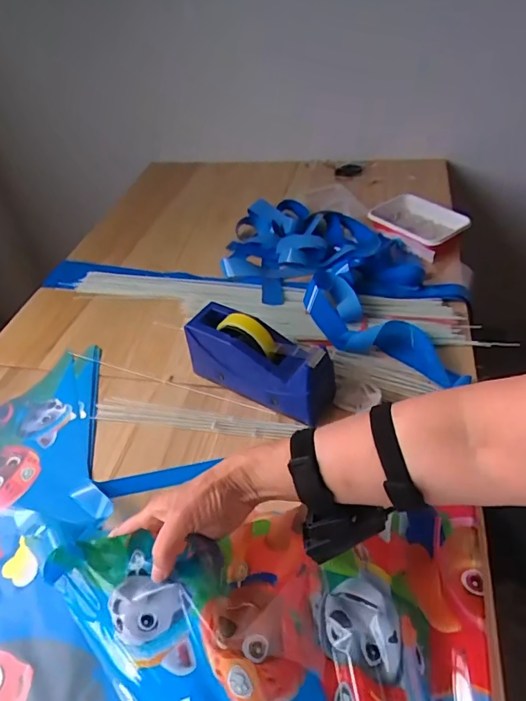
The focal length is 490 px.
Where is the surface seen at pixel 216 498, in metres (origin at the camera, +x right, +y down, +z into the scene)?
(-0.039, 0.124, 0.406)

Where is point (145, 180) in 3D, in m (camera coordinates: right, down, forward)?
(-0.304, -0.441, 1.259)

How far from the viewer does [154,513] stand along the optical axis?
42.4 cm

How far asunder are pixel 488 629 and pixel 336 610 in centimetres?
14.4

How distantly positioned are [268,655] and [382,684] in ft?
0.315

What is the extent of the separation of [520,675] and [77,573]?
76.4 cm

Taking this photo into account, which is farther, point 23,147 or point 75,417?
point 23,147

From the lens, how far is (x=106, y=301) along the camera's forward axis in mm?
885

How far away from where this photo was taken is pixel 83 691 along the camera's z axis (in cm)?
43.7

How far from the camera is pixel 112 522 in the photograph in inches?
21.12

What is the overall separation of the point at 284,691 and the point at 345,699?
0.183 ft

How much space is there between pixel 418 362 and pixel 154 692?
50.5 centimetres

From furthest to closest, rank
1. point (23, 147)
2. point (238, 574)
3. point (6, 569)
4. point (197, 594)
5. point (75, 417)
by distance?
point (23, 147) → point (75, 417) → point (6, 569) → point (238, 574) → point (197, 594)

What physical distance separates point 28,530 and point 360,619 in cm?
31.4

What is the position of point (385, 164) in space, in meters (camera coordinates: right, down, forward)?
(0.298, -0.451, 1.177)

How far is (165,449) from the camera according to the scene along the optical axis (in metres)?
0.628

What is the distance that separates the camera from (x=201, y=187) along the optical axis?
4.181ft

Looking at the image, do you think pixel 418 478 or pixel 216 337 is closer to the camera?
pixel 418 478

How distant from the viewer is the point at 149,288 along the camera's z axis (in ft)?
2.905

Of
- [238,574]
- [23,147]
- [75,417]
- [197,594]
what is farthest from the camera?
[23,147]

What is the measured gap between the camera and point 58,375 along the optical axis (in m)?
0.737

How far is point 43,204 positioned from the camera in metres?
1.491
